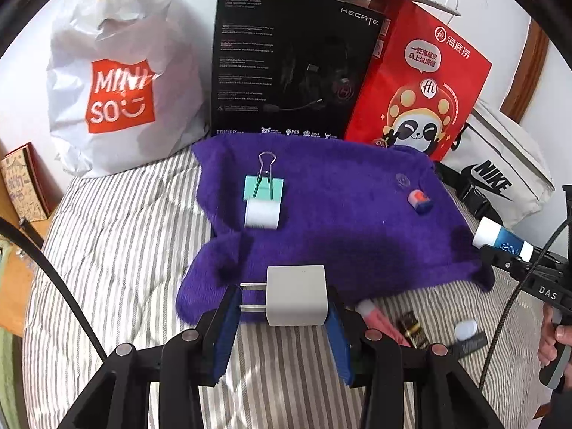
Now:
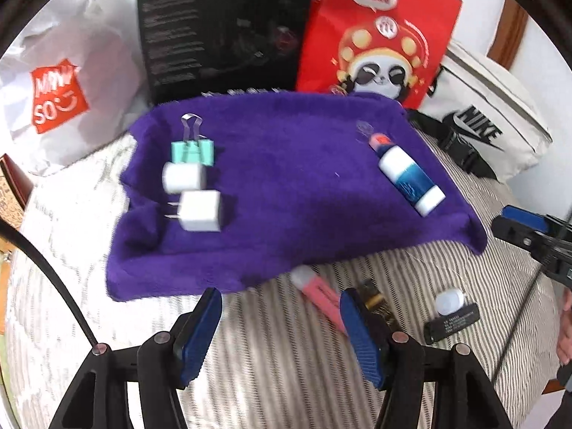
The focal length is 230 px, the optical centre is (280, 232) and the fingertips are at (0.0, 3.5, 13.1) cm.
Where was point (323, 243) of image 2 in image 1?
[372, 279]
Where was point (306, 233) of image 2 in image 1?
[357, 270]
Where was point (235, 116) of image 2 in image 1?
[296, 156]
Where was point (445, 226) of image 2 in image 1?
[462, 268]
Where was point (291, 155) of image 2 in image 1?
[343, 199]
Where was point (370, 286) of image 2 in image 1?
[411, 316]
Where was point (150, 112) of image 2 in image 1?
[210, 137]
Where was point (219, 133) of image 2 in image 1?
[282, 171]
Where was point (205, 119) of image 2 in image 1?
[277, 158]
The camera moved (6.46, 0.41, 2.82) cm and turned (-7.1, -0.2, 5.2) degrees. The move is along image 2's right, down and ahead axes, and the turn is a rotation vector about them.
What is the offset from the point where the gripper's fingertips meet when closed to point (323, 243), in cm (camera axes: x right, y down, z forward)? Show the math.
Same point in image 1: (372, 279)
Lens distortion: too large to triangulate
Depth by eye ≈ 15.2 cm
Right of the camera = (x - centre x) · depth / focal length = (323 - 280) · 15.2 / 230 = 2.8 cm
Down from the camera = (y - centre y) · depth / focal length = (243 - 232) · 15.2 / 230 = 0.7 cm
Offset = (right, down, depth) - fingertips = (2.8, 0.7, 15.2) - (0.0, 3.5, 13.1) = (2.8, -2.8, 2.1) cm
Is that point where the fingertips would close? no
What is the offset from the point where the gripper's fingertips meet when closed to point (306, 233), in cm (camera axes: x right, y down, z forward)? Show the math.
Same point in image 1: (357, 270)
Lens distortion: too large to triangulate
Depth by eye ≈ 19.1 cm
Right of the camera = (x - centre x) · depth / focal length = (306 - 280) · 19.1 / 230 = 2.2 cm
Down from the camera = (y - centre y) · depth / focal length = (233 - 232) · 19.1 / 230 = 0.1 cm
Offset = (right, down, depth) - fingertips = (2.2, 0.1, 19.1) - (0.0, 3.5, 13.1) = (2.2, -3.4, 6.0) cm
Is that point where the fingertips would close? no
